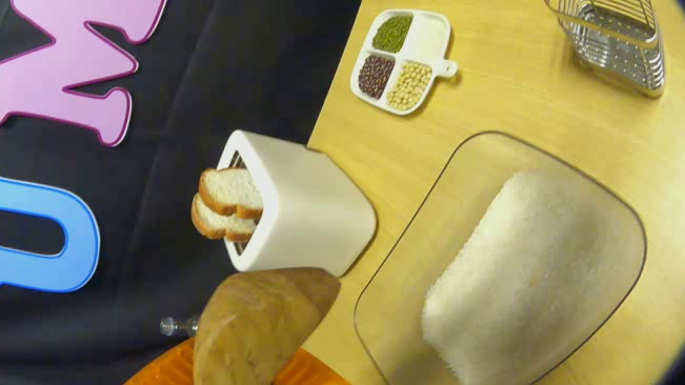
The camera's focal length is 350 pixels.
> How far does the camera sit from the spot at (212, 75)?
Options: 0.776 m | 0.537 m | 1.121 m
0.537 m
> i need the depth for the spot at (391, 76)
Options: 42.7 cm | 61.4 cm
42.7 cm
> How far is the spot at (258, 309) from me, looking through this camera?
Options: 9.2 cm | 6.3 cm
9.2 cm
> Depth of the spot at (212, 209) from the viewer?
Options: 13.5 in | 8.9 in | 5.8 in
13.5 in
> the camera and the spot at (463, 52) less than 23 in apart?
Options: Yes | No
Yes
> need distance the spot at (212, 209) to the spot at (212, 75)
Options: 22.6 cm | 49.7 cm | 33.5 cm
33.5 cm
